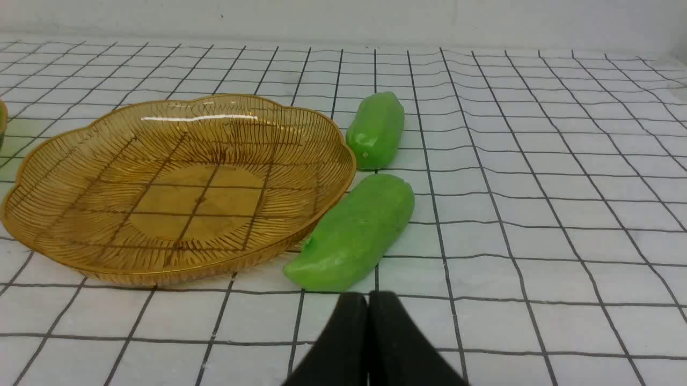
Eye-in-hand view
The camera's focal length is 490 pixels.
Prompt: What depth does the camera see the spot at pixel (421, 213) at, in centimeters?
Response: 38.2

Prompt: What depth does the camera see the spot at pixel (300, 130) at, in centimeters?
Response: 45.0

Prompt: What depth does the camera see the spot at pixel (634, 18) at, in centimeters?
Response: 68.5

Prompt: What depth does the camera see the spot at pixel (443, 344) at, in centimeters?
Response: 27.8

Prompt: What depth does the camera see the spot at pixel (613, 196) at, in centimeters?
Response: 40.9

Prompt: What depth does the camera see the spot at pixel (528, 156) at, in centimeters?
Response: 46.4

